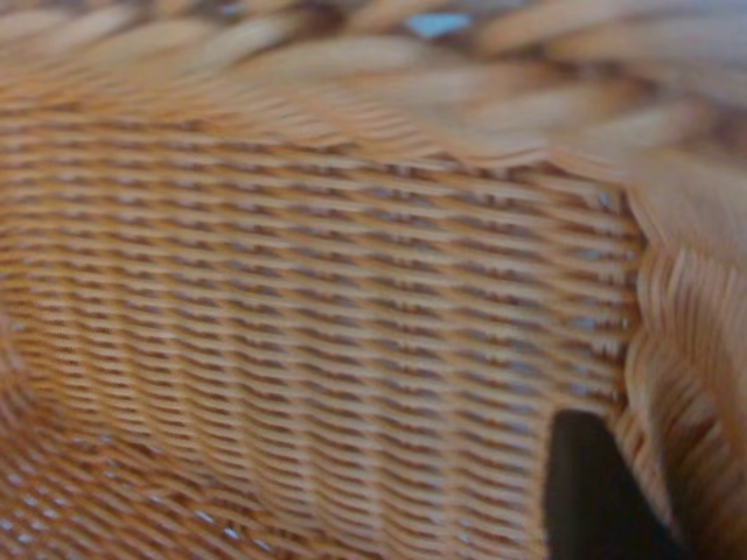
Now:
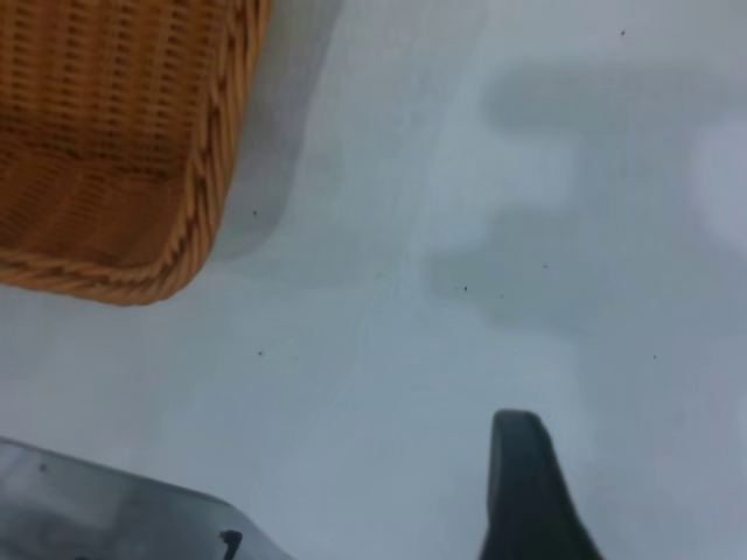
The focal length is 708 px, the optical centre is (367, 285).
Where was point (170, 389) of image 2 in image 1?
out of view
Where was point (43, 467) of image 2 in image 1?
out of view
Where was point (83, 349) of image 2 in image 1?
out of view
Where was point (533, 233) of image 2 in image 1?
out of view
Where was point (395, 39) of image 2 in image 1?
out of view
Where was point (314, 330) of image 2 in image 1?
out of view
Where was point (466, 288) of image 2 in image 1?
out of view
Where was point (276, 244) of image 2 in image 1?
out of view
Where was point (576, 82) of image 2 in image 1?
out of view
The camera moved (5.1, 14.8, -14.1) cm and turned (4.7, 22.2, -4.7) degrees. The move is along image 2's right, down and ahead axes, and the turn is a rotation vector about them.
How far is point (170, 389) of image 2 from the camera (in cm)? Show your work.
Match in image 1: out of view, so can't triangulate
Depth by eye ≈ 37.3 cm
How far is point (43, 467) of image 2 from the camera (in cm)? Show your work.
Match in image 1: out of view, so can't triangulate
Depth by eye ≈ 39.4 cm
